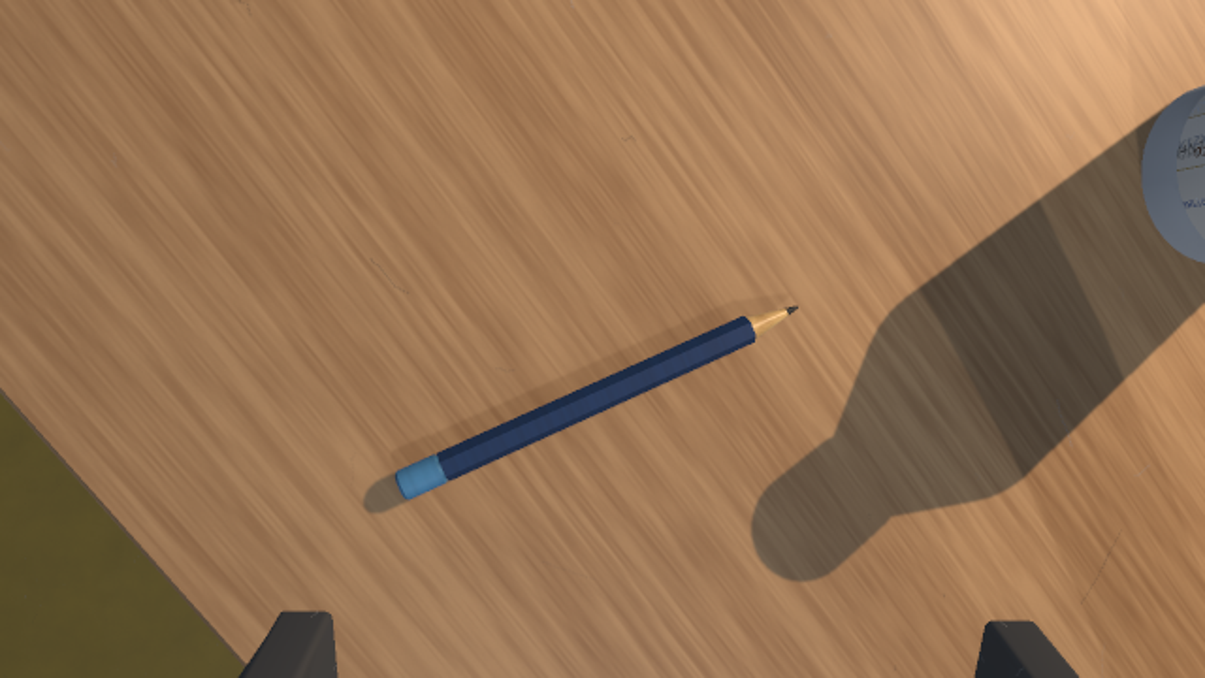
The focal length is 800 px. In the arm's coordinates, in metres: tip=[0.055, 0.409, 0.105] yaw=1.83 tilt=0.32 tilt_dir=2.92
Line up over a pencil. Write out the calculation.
Pencil: at (584, 403)
Spot straight below the gripper: (534, 442)
Error right in the picture ≈ 0.015 m
Error up in the picture ≈ 0.014 m
Picture right, in the arm's axes = (cos(yaw), sin(yaw)) = (cos(1.83), sin(1.83)) = (-0.256, 0.967)
Picture up, in the arm's axes = (-sin(yaw), cos(yaw)) = (-0.967, -0.256)
Move = error right × picture right + error up × picture up = 0.015 × (-0.256, 0.967) + 0.014 × (-0.967, -0.256) = (-0.017, 0.011) m
Target = tip + move = (0.055, 0.409) + (-0.017, 0.011) = (0.038, 0.420) m
Distance to move = √((-0.017)² + 0.011²) = 0.02025 m
Lined up to begin with (within 0.02 m)? 0.02025 ≥ 0.02, so no
